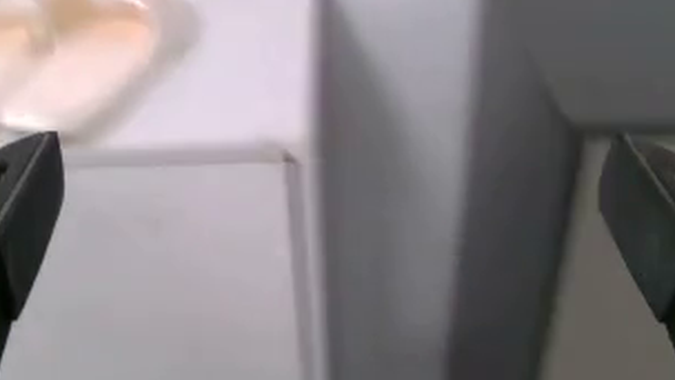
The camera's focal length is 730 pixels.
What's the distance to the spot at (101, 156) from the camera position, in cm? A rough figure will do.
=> 47 centimeters
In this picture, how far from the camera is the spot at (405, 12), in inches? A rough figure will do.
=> 30 inches
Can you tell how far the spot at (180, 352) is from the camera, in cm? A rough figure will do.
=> 61 centimeters
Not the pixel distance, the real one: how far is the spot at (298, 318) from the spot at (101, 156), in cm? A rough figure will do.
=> 21 centimeters
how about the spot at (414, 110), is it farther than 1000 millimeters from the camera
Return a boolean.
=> false
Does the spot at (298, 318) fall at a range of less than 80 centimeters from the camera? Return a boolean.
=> true
